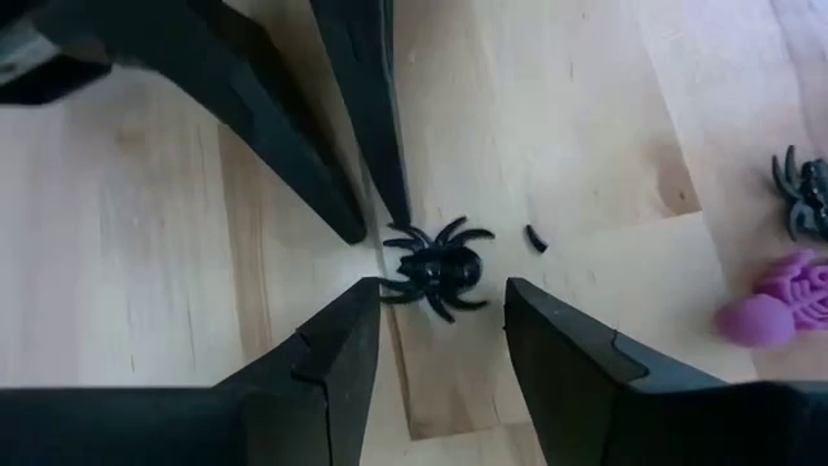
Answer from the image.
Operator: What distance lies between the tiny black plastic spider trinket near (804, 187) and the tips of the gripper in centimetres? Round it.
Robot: 9 cm
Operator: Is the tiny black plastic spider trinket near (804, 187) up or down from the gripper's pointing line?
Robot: up
